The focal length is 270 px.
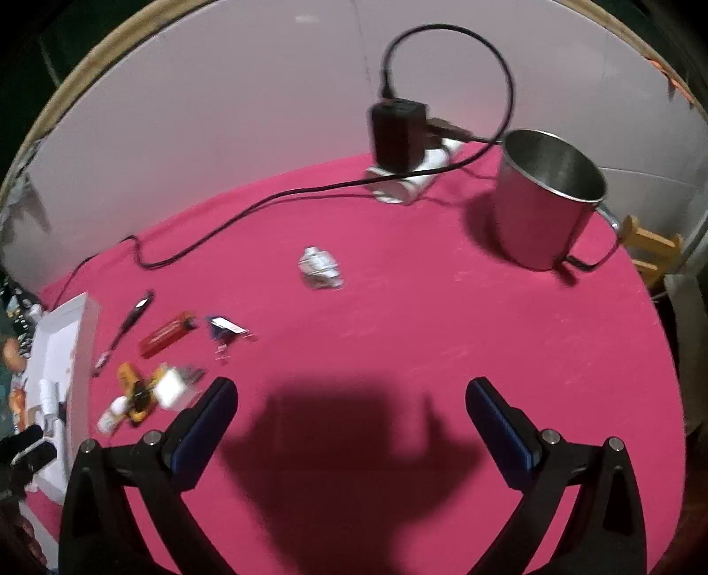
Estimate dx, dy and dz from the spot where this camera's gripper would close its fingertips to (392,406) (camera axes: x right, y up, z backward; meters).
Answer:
(0.026, -0.037, -0.043)

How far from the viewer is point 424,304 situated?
0.661 ft

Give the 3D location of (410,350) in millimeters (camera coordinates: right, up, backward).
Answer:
(42, -37, -188)

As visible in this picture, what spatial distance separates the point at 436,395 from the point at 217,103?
1.155ft

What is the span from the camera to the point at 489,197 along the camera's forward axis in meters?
0.238

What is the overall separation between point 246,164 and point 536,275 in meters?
0.340

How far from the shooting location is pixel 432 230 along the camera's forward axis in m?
0.231

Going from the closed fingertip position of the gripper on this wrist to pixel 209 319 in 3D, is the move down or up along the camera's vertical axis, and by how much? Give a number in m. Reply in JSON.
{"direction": "up", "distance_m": 0.020}

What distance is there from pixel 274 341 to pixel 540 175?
0.873 ft

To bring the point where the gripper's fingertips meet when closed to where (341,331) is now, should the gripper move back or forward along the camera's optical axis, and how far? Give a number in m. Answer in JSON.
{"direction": "forward", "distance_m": 0.075}

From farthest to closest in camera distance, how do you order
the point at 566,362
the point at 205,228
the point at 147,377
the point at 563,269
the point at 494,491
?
the point at 205,228, the point at 147,377, the point at 563,269, the point at 566,362, the point at 494,491

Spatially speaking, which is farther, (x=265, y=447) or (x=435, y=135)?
(x=435, y=135)

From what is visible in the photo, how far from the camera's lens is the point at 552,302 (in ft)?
0.581

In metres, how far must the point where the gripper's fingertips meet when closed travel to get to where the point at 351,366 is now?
0.063

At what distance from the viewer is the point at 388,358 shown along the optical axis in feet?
0.618

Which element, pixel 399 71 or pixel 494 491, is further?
pixel 399 71

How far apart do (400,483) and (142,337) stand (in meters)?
0.292

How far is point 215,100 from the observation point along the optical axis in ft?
0.701

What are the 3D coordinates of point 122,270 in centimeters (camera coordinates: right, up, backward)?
(-34.4, 4.1, -30.1)

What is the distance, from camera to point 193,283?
25.7 centimetres

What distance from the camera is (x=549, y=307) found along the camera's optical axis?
17.6 centimetres

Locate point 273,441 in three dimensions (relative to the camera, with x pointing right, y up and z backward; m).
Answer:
(-0.057, -0.104, -0.173)

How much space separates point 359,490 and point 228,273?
0.740 ft

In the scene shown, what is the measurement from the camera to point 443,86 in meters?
0.232

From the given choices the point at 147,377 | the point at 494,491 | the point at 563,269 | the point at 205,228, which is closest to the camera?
the point at 494,491

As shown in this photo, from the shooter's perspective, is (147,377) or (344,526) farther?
(147,377)

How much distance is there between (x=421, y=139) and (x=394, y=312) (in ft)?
0.511
